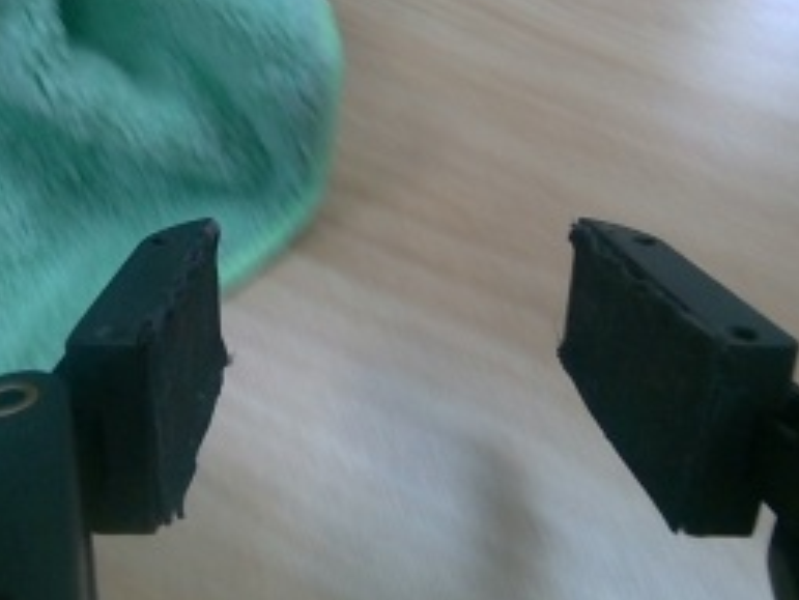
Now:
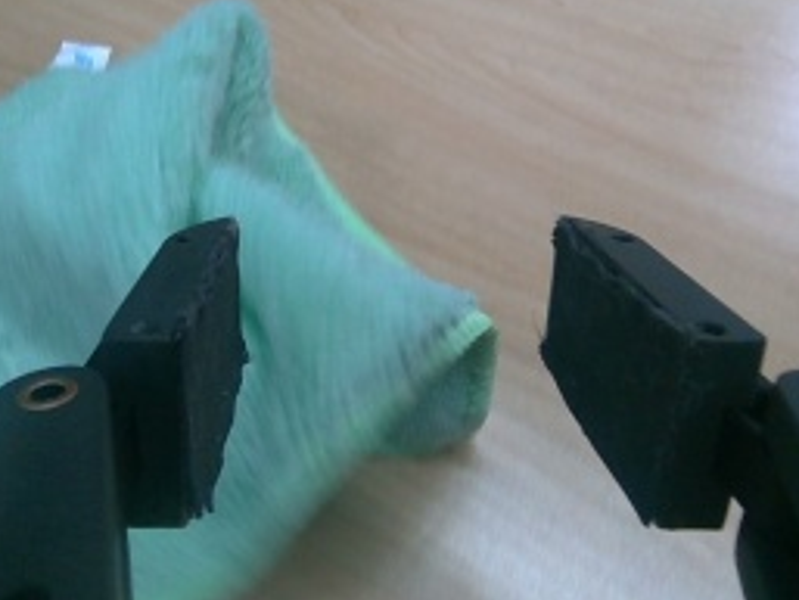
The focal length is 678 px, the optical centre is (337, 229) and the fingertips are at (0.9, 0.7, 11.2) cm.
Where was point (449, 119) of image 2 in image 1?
[380, 35]
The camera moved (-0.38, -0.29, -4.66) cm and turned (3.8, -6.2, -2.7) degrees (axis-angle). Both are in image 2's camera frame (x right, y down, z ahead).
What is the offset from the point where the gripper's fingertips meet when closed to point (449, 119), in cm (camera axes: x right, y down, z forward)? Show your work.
Match in image 1: (380, 35)
Lens distortion: small
Without the rotation = (380, 35) rotated by (-3.8, 6.2, 2.7) degrees = (461, 85)
Parallax in y = 85 - 119 = -34 px
Pixels from centre = 85 - 229 = -144 px
Depth = (focal length * move down - pixels from centre * move ahead) / parallax = (678 * (-0.29) - (-144) * (-4.66)) / (-34) = (-196.62 - 671.04) / (-34) = -867.66 / (-34) = 25.5 cm
Right of the camera = (x - centre x) * depth / focal length = (449 - 337) * 25.5 / 678 = 4.2 cm
Down from the camera = (y - centre y) * depth / focal length = (119 - 229) * 25.5 / 678 = -4.1 cm
From the fingertips = (right, down, depth) - fingertips = (4.2, -4.1, 25.5) - (0.9, 0.7, 11.2) = (3.3, -4.8, 14.3) cm
Would the fingertips close on that exact spot? no
